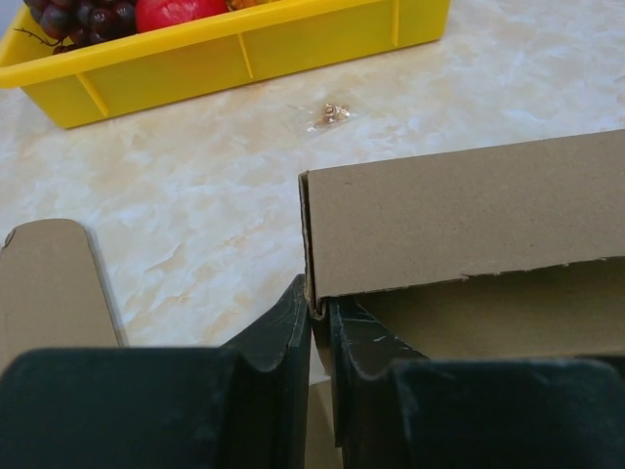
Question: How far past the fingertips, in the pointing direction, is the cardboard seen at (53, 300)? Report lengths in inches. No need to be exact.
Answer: Estimated 1 in.

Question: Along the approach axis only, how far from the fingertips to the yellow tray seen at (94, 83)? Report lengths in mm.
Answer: 192 mm more.

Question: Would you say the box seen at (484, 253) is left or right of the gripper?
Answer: Pretty sure it's right.

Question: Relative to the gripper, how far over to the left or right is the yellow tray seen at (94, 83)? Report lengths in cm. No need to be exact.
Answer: About 17 cm to the left, I think.

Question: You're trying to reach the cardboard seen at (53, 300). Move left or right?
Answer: Pretty sure it's left.

